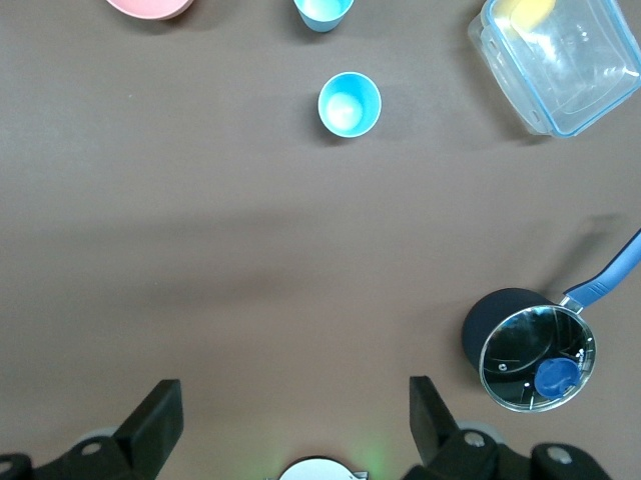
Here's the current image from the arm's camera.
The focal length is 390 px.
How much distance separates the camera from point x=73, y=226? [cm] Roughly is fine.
58 cm
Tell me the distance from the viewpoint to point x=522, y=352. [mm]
552 mm
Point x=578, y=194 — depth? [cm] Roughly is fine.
58 cm
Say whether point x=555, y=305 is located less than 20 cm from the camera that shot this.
no
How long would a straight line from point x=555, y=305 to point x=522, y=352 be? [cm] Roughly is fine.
8 cm
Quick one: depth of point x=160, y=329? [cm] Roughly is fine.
61 cm
